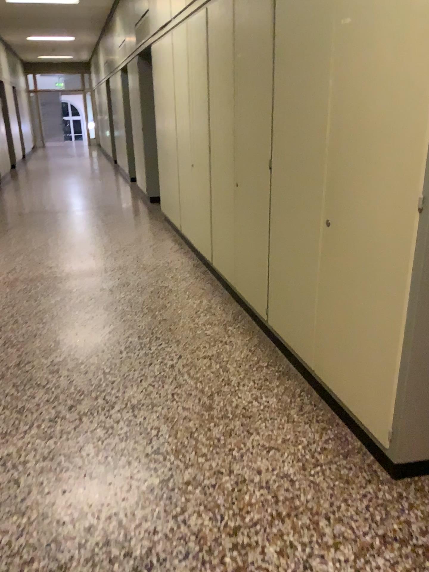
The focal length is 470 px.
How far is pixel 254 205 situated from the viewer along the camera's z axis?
2.97 metres

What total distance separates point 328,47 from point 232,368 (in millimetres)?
1755

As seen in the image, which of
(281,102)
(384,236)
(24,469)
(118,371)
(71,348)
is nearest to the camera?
(384,236)

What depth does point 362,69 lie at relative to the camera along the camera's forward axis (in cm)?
178

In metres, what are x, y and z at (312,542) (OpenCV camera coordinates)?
(0.35, 0.93, 1.68)

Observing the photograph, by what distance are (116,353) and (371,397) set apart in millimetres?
1658

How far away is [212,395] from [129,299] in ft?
4.99

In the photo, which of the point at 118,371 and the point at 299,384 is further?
the point at 118,371

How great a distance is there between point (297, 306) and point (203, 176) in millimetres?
1888

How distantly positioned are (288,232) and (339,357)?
76 cm

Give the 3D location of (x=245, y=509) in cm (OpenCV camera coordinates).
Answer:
(12, 89, 183)

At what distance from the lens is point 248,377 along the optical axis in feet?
8.91

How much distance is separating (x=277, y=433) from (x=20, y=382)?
4.95 ft

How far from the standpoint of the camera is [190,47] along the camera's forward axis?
4121 millimetres

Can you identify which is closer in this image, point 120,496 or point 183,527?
point 183,527

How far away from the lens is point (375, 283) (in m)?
1.83

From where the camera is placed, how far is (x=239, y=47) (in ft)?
9.90

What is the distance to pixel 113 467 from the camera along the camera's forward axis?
2.07 metres

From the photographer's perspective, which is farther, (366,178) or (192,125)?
(192,125)

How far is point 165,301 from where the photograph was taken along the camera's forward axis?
3785 mm

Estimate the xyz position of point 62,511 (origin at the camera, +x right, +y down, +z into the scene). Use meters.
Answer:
(-0.59, 0.90, 1.85)

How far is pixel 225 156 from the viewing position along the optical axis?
11.5ft

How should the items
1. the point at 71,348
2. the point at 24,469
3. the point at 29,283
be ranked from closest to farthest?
the point at 24,469
the point at 71,348
the point at 29,283
